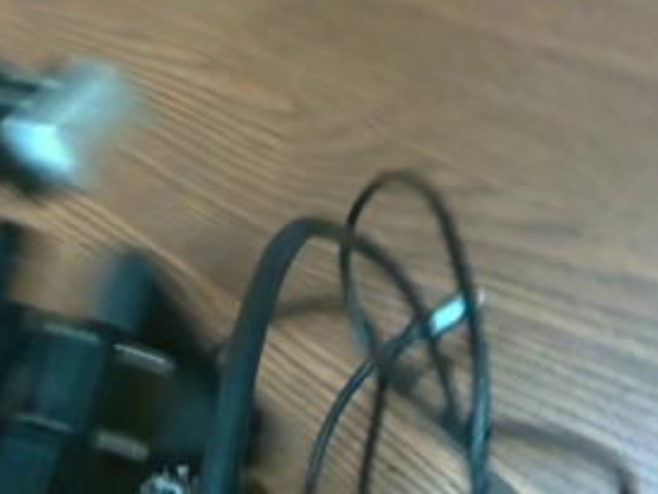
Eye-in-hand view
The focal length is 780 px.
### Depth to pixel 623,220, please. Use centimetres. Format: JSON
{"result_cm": 40.1}

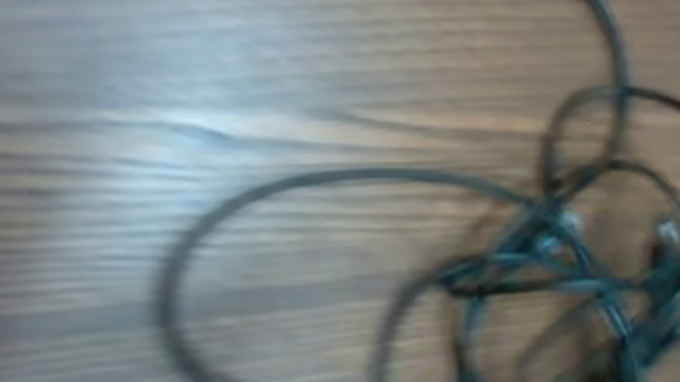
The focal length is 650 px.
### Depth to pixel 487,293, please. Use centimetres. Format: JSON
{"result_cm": 31.0}

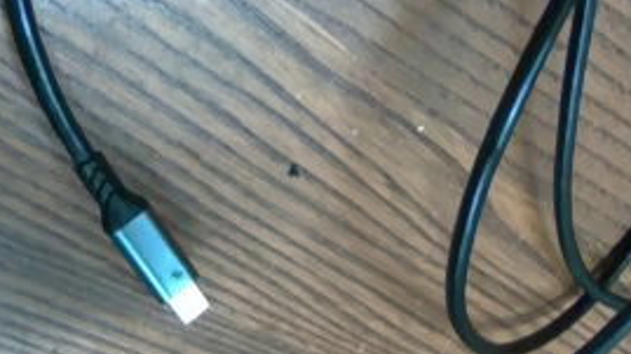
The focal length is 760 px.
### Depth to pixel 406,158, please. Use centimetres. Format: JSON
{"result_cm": 20.3}

